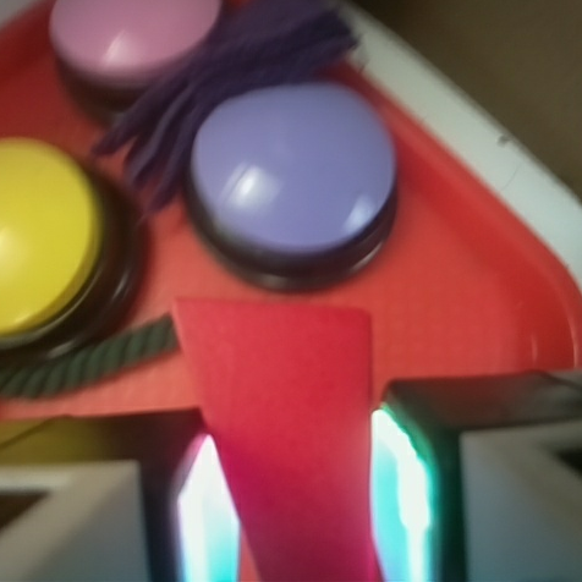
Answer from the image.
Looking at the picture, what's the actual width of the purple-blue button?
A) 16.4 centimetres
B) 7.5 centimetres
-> B
